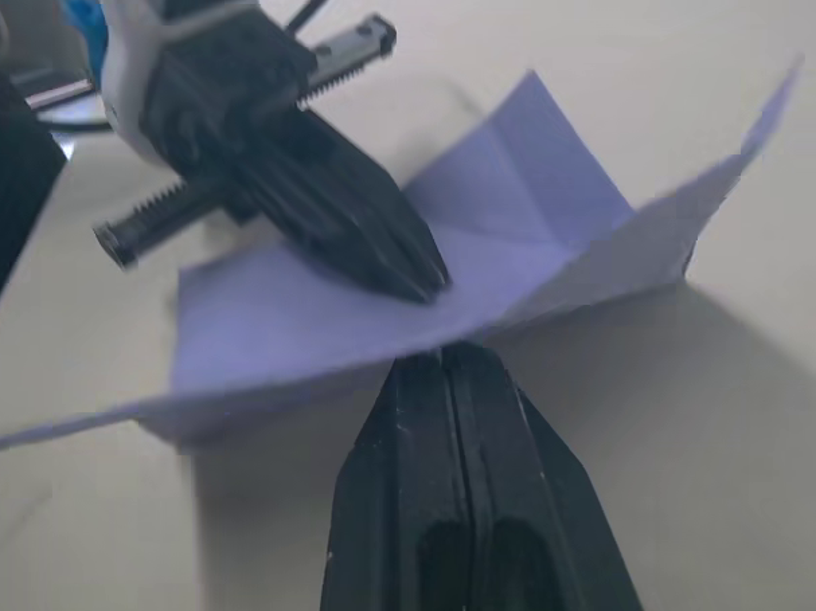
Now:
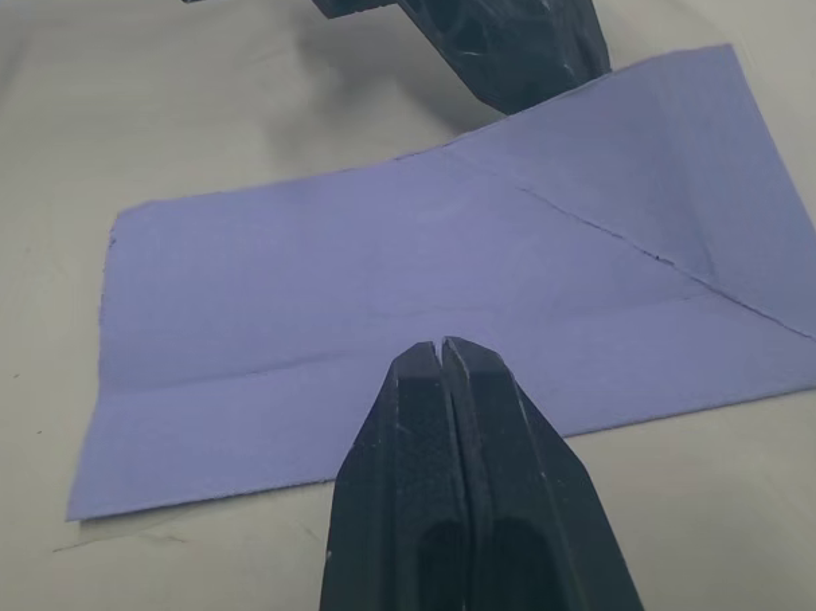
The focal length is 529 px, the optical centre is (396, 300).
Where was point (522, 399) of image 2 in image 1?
on the gripper
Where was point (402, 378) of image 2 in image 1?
on the gripper
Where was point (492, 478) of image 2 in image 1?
on the gripper
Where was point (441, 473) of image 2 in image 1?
on the gripper
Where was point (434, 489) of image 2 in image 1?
on the gripper
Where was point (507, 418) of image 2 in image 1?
on the gripper
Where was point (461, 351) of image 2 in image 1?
on the gripper
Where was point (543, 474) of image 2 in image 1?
on the gripper
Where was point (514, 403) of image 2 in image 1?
on the gripper
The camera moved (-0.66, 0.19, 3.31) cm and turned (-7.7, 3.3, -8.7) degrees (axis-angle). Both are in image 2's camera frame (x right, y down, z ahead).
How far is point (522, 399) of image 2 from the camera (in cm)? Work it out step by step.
Same point in image 1: it moves with the camera, so can't triangulate
Estimated depth ≈ 7.2 cm
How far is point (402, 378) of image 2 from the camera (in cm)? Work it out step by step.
Same point in image 1: it moves with the camera, so can't triangulate
Estimated depth ≈ 7.4 cm
